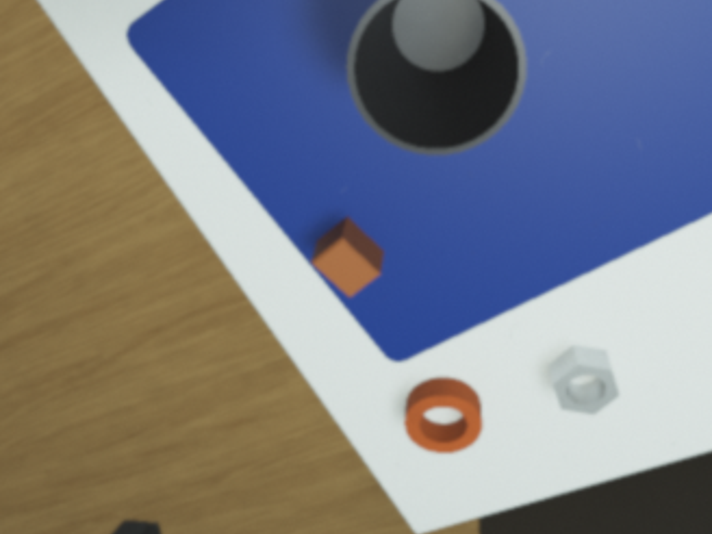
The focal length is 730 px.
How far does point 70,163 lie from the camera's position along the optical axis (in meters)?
1.231

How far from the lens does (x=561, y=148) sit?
398 mm

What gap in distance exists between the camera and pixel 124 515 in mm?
1691

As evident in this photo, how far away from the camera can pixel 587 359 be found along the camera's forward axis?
1.497 feet

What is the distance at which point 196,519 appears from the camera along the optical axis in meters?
1.675

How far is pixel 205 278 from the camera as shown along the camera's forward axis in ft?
4.346

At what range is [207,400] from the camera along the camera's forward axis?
148.0 cm

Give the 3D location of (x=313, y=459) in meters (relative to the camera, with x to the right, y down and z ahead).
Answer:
(-0.086, 0.395, 1.538)

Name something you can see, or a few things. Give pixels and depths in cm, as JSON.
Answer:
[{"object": "block", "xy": [348, 257], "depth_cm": 41.6}, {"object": "nut", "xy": [587, 391], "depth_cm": 47.7}, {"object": "cup", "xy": [437, 66], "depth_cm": 37.7}]

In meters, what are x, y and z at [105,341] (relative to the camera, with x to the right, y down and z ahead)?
(-0.470, 0.140, 1.426)

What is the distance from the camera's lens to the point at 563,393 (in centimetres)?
46.4
